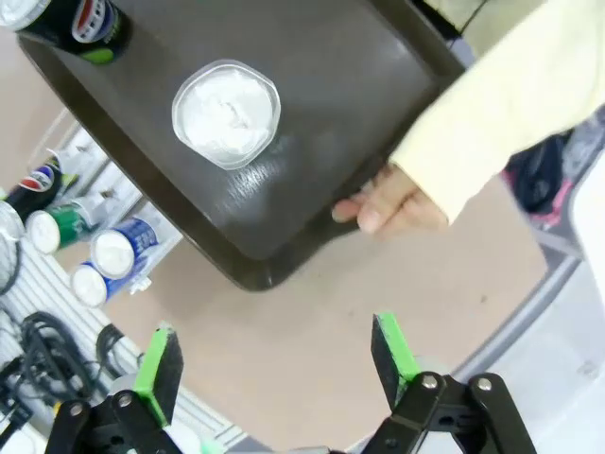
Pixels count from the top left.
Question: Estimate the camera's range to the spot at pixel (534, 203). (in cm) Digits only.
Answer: 110.9

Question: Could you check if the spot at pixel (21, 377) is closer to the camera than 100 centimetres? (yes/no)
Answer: Yes

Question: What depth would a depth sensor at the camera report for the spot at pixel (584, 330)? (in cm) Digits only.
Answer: 102.2

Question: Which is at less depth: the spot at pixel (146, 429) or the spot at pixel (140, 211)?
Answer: spot at pixel (146, 429)

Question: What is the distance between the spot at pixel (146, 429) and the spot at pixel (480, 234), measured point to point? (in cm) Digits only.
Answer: 46.8

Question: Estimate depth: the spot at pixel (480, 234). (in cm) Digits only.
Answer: 43.5

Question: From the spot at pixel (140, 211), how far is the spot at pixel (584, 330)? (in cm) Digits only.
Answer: 157.5

